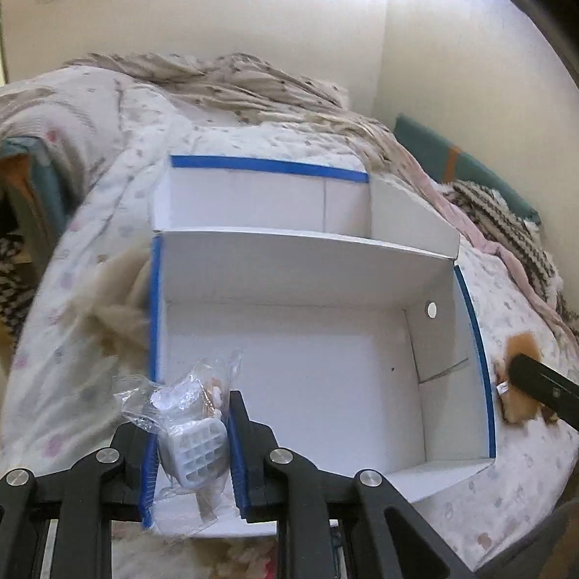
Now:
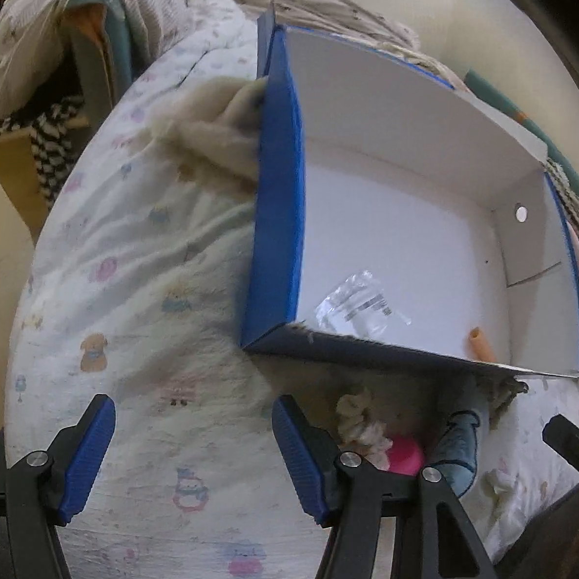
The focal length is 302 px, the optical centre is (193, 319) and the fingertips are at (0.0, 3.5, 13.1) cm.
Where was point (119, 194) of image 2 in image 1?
[56, 378]
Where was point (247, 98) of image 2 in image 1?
[147, 279]
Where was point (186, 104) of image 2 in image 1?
[101, 286]
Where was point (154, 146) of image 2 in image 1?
[80, 323]
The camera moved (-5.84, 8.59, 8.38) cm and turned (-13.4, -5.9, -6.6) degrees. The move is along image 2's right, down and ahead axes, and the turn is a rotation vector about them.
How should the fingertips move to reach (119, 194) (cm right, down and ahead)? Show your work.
Same point in image 1: (56, 378)
Lens distortion: too large to triangulate
Depth ≈ 24.8 cm
Right of the camera ≈ -6.7 cm
Down from the camera ≈ -11.2 cm
From the fingertips = (right, down, depth) − fingertips = (-6.7, -11.2, 24.8) − (0.0, 3.5, 13.1) = (-6.7, -14.7, 11.7) cm
Between the fingers? no
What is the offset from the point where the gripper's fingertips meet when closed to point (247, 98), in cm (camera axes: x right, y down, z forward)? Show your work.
Same point in image 1: (147, 279)
Lens distortion: too large to triangulate
Depth ≈ 22.7 cm
Right of the camera ≈ 5.2 cm
Down from the camera ≈ -21.1 cm
From the fingertips = (right, down, depth) − fingertips = (5.2, -21.1, 22.7) − (0.0, 3.5, 13.1) = (5.2, -24.6, 9.6) cm
Between the fingers? no
